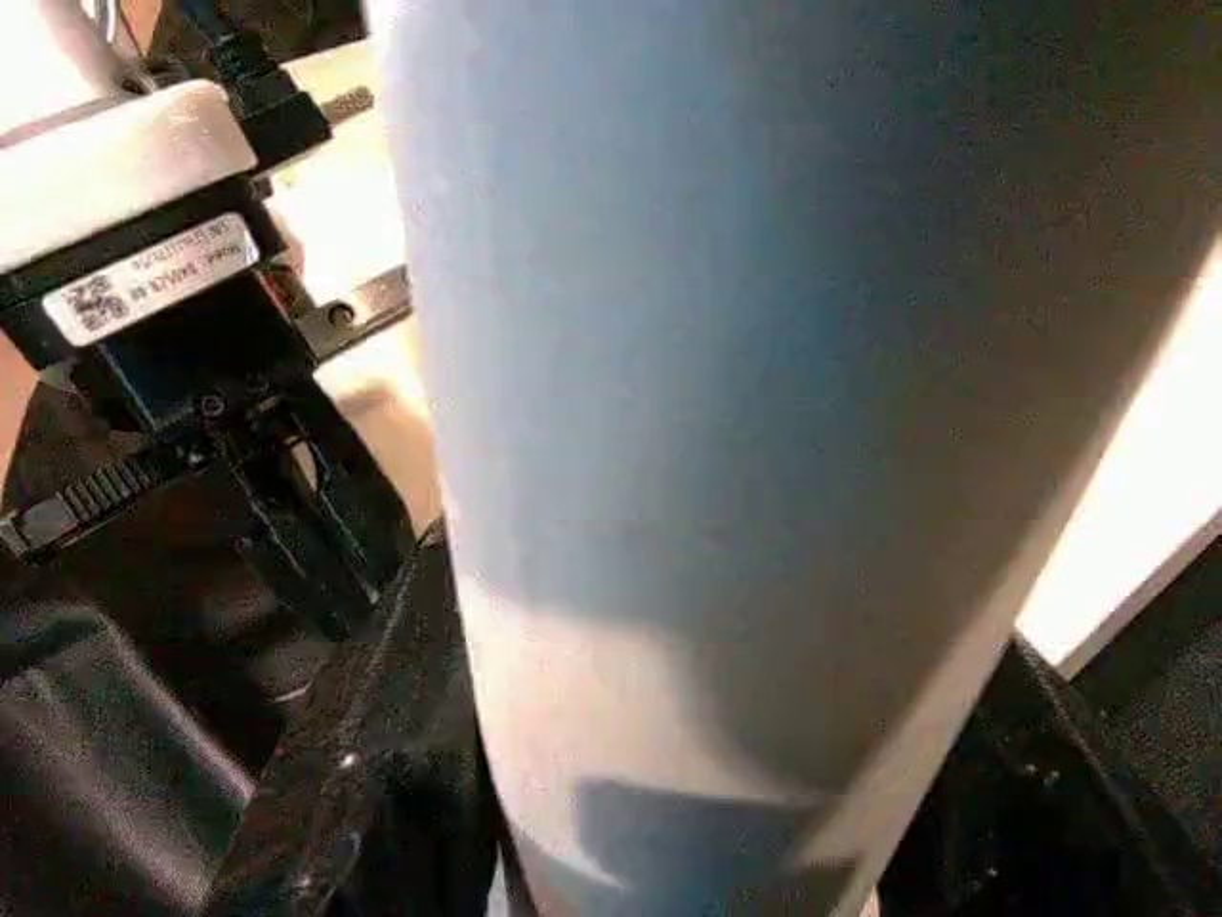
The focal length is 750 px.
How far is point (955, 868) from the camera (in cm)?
7.1
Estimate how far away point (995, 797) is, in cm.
6.8
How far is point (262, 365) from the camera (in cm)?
20.1
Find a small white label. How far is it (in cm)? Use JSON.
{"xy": [155, 277], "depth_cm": 16.8}
